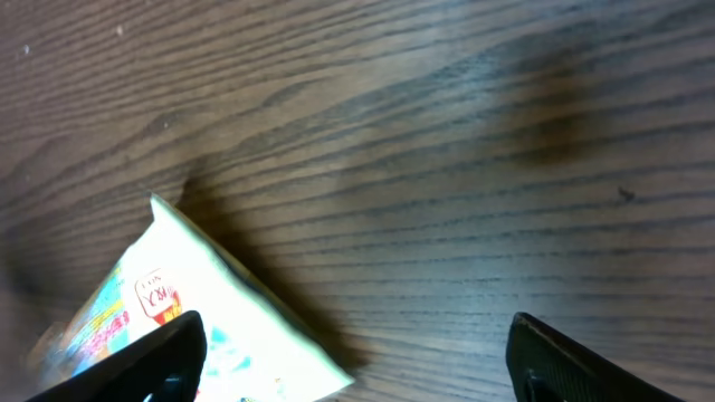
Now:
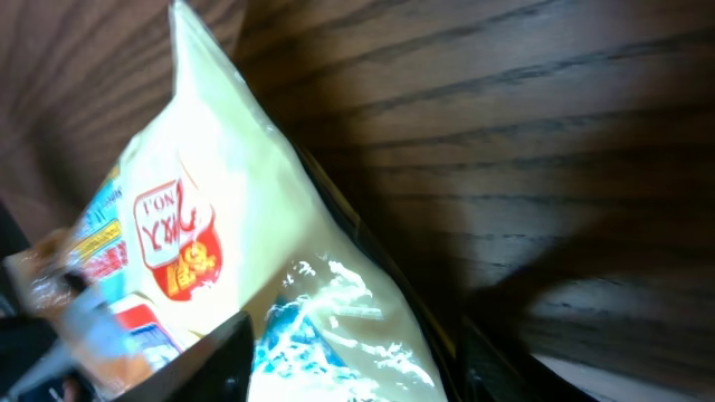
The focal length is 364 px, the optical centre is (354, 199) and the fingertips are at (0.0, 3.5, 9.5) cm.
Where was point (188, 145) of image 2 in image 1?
[167, 250]
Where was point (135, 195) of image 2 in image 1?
[135, 280]
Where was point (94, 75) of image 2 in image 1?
[85, 202]
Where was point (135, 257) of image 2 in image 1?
[138, 315]
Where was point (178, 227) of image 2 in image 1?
[166, 290]
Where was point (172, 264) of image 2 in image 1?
[167, 310]
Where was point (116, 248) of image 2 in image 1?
[120, 317]
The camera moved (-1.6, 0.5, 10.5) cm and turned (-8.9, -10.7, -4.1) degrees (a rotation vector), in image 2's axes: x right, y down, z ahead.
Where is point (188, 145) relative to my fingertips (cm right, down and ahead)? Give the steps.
Match in image 1: (167, 250)
Lens distortion: small
Corrected for the turn = (167, 250) rotated by (8.9, 10.7, 4.1) degrees = (246, 181)
Parallax in x = 246 - 188 = 58 px
Pixels from centre = 246 - 354 = -108 px
Depth = (focal length * move right - pixels from centre * move ahead) / parallax = (364 * (-1.6) - (-108) * 10.5) / 58 = (-582.4 - (-1134)) / 58 = 551.6 / 58 = 9.5 cm
Right of the camera = (x - centre x) * depth / focal length = (188 - 354) * 9.5 / 364 = -4.3 cm
Down from the camera = (y - centre y) * depth / focal length = (145 - 199) * 9.5 / 364 = -1.4 cm
From the fingertips = (right, down, depth) - fingertips = (-4.3, -1.4, 9.5) - (0.0, 3.5, 9.5) = (-4.3, -4.9, 0.0) cm
Between the fingers? no
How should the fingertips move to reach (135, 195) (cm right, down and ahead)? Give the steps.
Match in image 1: (135, 280)
Lens distortion: small
Corrected for the turn = (135, 280) rotated by (8.9, 10.7, 4.1) degrees = (219, 206)
Parallax in x = 219 - 135 = 84 px
Pixels from centre = 219 - 354 = -135 px
Depth = (focal length * move right - pixels from centre * move ahead) / parallax = (364 * (-1.6) - (-135) * 10.5) / 84 = (-582.4 - (-1417.5)) / 84 = 835.1 / 84 = 9.9 cm
Right of the camera = (x - centre x) * depth / focal length = (135 - 354) * 9.9 / 364 = -6.0 cm
Down from the camera = (y - centre y) * depth / focal length = (195 - 199) * 9.9 / 364 = -0.1 cm
From the fingertips = (right, down, depth) - fingertips = (-6.0, -0.1, 9.9) - (0.0, 3.5, 9.5) = (-6.0, -3.6, 0.4) cm
Between the fingers? no
